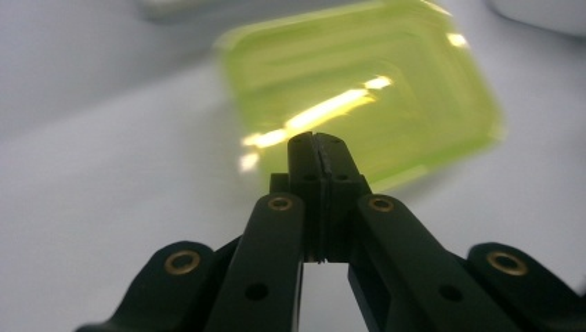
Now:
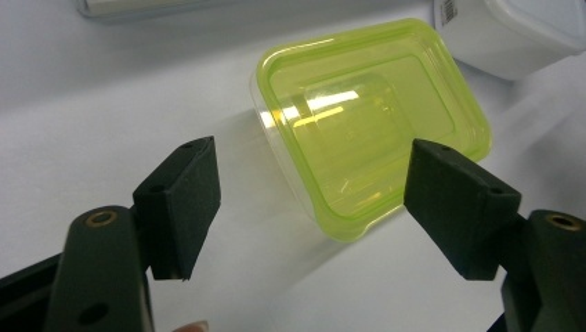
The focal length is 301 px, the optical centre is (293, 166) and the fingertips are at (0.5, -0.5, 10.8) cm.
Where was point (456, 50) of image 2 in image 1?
[510, 10]
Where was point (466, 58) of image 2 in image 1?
[522, 16]
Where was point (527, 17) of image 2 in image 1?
out of view
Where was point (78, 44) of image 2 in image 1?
[144, 44]
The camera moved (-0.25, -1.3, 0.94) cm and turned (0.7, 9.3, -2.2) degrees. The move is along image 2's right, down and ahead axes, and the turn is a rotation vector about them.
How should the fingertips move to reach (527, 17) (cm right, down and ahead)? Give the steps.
Match in image 1: out of view, so can't triangulate
Depth ≈ 23.7 cm
Right of the camera ≈ 18.6 cm
Down from the camera ≈ -11.9 cm
From the fingertips = (right, down, depth) − fingertips = (18.6, -11.9, 23.7) − (0.5, -0.5, 10.8) = (18.1, -11.4, 12.9) cm
Between the fingers? no
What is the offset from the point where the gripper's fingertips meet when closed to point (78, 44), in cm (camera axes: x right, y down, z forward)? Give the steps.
Match in image 1: (144, 44)
Lens distortion: small
With the camera's turn undone = (144, 44) rotated by (-0.7, -9.3, 2.2) degrees = (84, 29)
Disparity in y = 29 − 44 = -15 px
Pixels from centre = 29 − 166 = -137 px
Depth = (focal length × move down − pixels from centre × move ahead) / disparity = (301 × (-1.3) − (-137) × 0.94) / (-15) = (-391.3 − (-128.78)) / (-15) = -262.52 / (-15) = 17.5 cm
Right of the camera ≈ -12.7 cm
Down from the camera ≈ -7.1 cm
From the fingertips = (right, down, depth) − fingertips = (-12.7, -7.1, 17.5) − (0.5, -0.5, 10.8) = (-13.2, -6.6, 6.7) cm
Between the fingers? no
